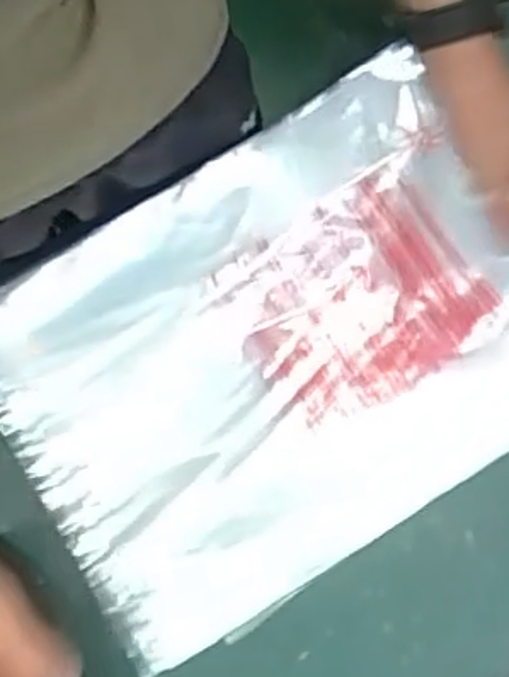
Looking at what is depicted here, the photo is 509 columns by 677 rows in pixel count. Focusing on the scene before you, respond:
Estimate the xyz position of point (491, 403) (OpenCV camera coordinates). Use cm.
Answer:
(17.4, 4.8, 69.9)

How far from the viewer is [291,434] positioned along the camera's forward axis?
69.2cm

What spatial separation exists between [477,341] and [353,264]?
0.356ft

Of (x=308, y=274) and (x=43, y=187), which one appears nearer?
(x=43, y=187)

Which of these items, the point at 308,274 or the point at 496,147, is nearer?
the point at 496,147

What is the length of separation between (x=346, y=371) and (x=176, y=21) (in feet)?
0.900

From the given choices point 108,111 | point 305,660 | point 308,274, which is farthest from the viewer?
point 308,274

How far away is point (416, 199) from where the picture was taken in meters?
0.745

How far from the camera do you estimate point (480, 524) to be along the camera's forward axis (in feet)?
2.210

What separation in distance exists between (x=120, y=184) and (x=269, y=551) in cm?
28.2

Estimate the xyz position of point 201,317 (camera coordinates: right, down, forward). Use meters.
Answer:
(-0.039, -0.015, 0.719)

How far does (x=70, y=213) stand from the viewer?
0.687m

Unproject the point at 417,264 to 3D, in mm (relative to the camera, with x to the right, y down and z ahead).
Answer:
(123, -55, 725)

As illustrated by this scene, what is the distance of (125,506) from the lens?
2.238 ft

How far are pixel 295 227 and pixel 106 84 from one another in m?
0.225

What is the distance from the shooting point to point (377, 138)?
2.447 feet

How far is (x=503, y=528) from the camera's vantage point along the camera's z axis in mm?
672

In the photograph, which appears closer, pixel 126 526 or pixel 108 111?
pixel 108 111

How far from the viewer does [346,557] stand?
675 millimetres

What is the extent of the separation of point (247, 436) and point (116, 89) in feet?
0.864

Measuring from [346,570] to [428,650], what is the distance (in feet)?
0.258

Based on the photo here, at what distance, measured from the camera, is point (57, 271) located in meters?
0.742

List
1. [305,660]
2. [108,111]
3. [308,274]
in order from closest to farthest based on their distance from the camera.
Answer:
[108,111]
[305,660]
[308,274]
